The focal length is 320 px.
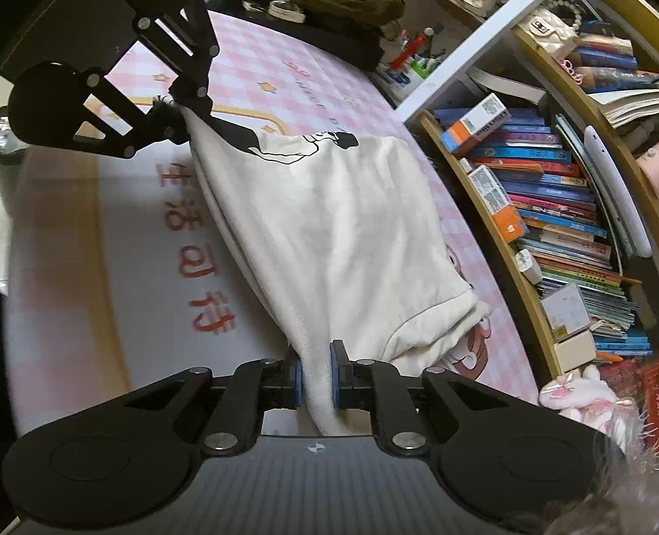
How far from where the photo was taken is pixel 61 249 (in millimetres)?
134

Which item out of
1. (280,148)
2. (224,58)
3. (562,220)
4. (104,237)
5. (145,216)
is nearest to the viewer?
(104,237)

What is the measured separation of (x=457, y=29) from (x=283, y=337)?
1041 mm

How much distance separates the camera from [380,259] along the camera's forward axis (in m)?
0.26

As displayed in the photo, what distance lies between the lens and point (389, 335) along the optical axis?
0.707ft

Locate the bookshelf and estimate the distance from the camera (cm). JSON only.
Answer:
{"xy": [552, 226], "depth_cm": 47.9}

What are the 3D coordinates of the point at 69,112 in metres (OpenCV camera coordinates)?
(-0.125, -0.077, 0.103)

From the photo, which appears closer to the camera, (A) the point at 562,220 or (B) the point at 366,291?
(B) the point at 366,291

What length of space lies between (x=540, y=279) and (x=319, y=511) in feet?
1.91

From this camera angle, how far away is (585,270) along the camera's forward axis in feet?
1.43

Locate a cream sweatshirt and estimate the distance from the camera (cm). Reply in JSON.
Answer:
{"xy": [333, 226], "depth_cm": 24.1}

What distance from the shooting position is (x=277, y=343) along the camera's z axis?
0.639 feet

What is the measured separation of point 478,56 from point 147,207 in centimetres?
61.3

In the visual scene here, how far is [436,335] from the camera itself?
24.6cm

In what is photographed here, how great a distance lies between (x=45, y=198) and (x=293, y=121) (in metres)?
0.28

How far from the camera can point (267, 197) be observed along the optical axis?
208mm

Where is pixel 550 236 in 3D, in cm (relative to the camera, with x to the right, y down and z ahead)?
(41.6, -5.9, 49.5)

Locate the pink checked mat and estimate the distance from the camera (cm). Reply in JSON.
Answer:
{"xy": [338, 102], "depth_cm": 45.4}

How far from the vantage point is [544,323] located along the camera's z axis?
0.46 m

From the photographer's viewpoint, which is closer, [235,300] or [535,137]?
[235,300]
